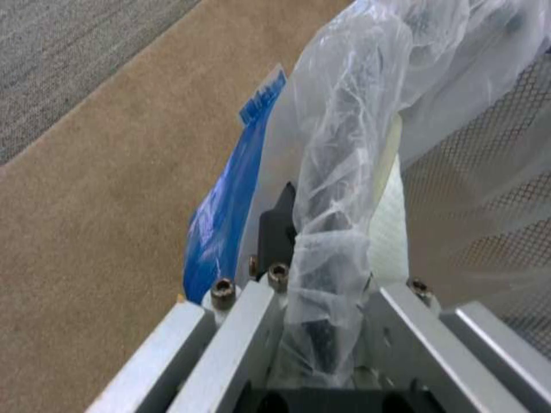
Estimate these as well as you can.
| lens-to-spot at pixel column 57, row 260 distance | 39.6 cm |
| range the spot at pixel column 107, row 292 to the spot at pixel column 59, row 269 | 7.0 cm |
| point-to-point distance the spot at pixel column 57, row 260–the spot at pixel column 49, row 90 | 25.5 cm |
